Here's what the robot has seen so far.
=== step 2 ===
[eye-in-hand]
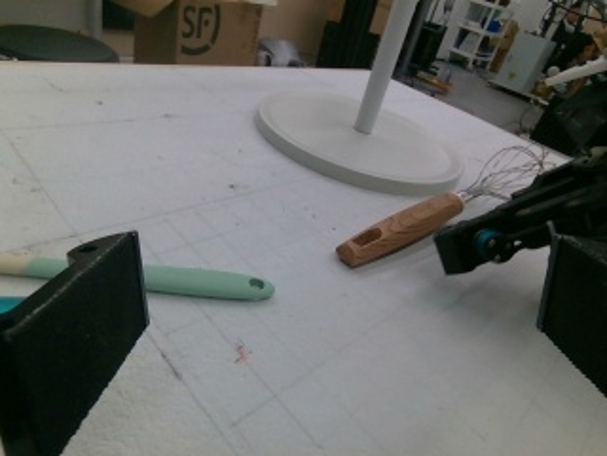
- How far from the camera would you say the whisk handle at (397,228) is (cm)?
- 25.3 cm
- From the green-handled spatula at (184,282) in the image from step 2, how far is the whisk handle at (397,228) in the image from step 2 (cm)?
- 13.1 cm
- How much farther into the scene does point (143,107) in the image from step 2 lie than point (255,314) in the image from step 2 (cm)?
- 16.3 cm
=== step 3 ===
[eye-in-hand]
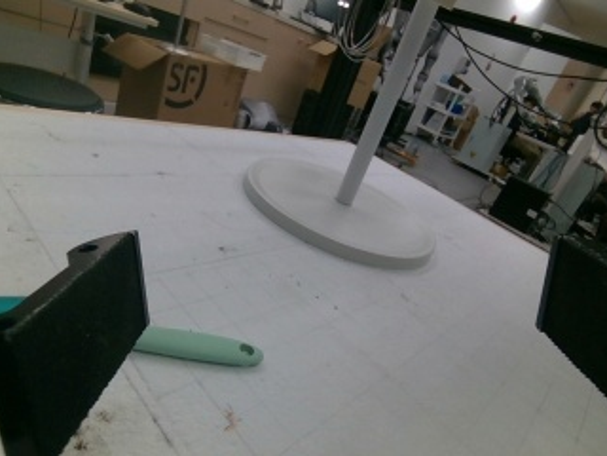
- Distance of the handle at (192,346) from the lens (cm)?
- 19.5 cm
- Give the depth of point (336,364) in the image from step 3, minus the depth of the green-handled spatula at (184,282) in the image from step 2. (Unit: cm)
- 4.1 cm
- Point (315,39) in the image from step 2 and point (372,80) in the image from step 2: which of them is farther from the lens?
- point (315,39) in the image from step 2
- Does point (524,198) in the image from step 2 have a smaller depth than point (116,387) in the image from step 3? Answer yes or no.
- no
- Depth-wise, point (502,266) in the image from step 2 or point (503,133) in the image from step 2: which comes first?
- point (502,266) in the image from step 2
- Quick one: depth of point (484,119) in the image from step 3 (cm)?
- 423.5 cm
